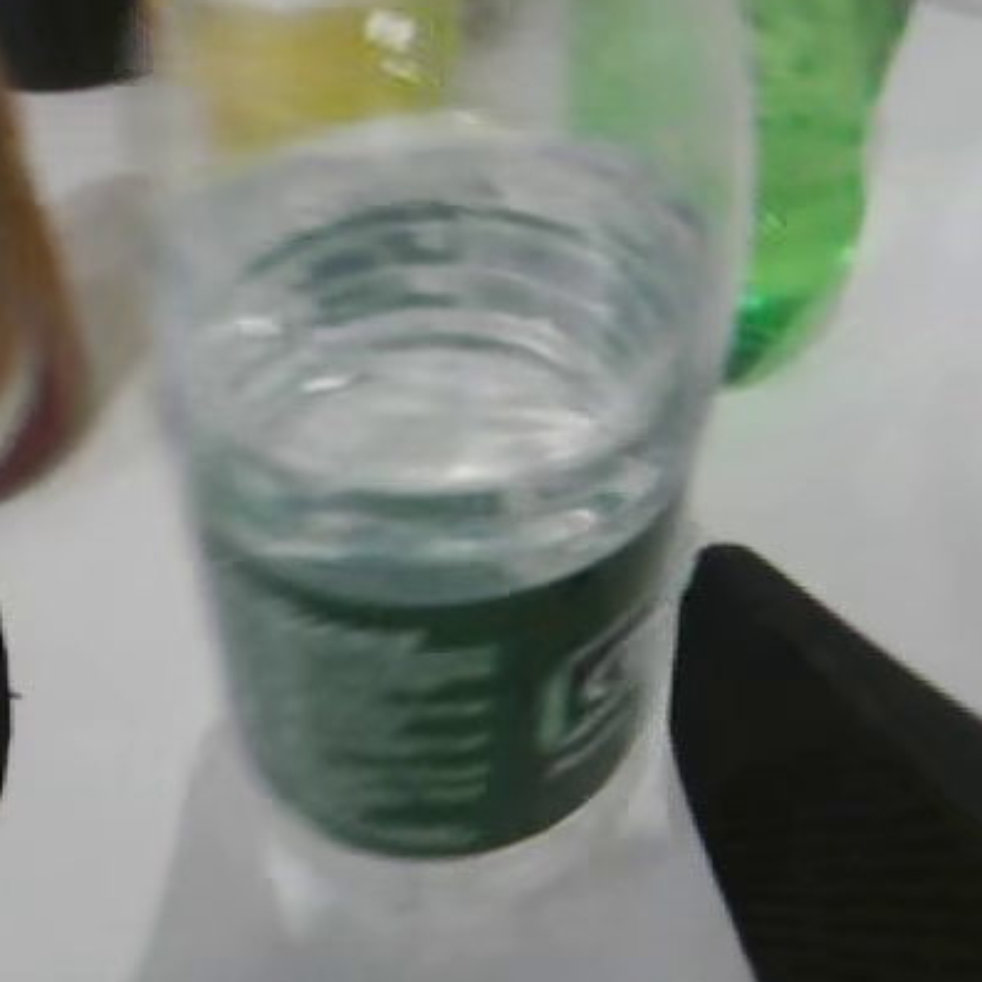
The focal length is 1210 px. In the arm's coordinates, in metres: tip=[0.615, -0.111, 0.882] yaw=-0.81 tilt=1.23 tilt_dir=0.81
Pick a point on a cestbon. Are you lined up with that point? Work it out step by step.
Cestbon: at (431, 518)
Spot straight below the gripper: (345, 652)
Gap right in the image ~ 0.010 m
Gap up in the image ~ -0.001 m
Image right, in the arm's axes = (cos(yaw), sin(yaw)) = (cos(-0.81), sin(-0.81)) = (0.689, -0.724)
Image up, in the arm's axes = (-sin(yaw), cos(yaw)) = (0.724, 0.689)
Move = gap right * image right + gap up * image up = 0.010 * (0.689, -0.724) + (-0.001) * (0.724, 0.689) = (0.006, -0.008) m
Target = tip + move = (0.615, -0.111) + (0.006, -0.008) = (0.621, -0.119) m
Distance to move = sqrt(0.006**2 + (-0.008)**2) = 0.010 m
Lined up (within 0.02 m)? 0.010 < 0.02, so yes
